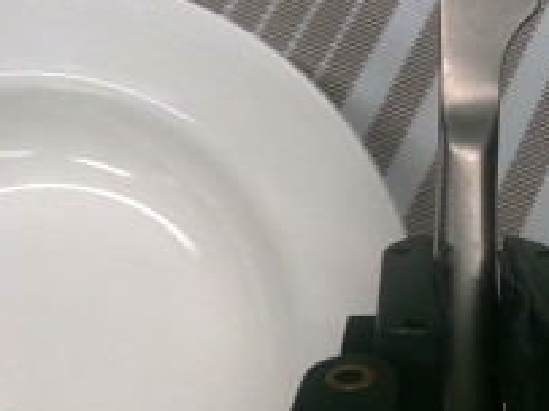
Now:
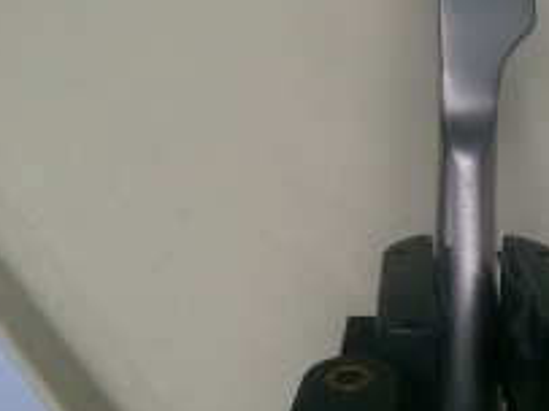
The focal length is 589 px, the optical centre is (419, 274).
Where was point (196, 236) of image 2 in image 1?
out of view
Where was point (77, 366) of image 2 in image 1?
out of view
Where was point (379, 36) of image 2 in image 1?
out of view
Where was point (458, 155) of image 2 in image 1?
moved
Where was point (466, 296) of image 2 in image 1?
moved
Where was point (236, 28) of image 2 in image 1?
out of view
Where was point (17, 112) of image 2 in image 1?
out of view
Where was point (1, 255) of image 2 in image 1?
out of view
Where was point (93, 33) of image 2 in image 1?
out of view
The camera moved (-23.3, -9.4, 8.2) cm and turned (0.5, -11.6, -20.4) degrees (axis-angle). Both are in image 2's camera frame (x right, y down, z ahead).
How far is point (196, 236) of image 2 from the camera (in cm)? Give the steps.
Match in image 1: out of view, so can't triangulate
Estimated depth ≈ 14.5 cm
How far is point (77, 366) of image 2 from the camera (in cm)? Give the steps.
Match in image 1: out of view, so can't triangulate
Estimated depth ≈ 13.6 cm
